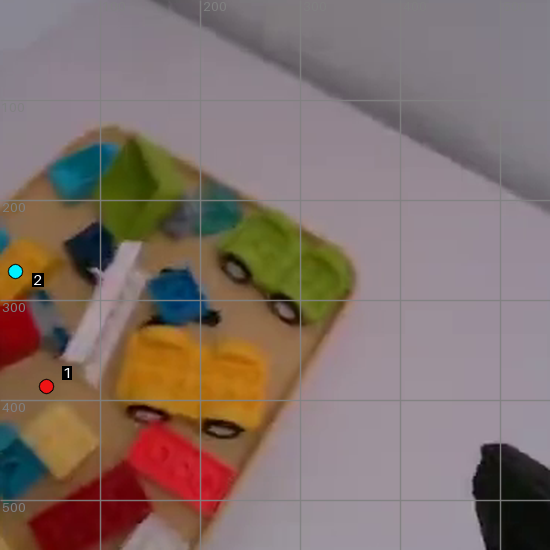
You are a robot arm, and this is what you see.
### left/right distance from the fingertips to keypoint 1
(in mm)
124 mm to the left, approximately.

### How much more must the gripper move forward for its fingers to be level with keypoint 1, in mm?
I'd say 245 mm.

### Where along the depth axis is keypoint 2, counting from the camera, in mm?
That's 412 mm.

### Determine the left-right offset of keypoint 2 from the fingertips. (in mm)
Approximately 153 mm to the left.

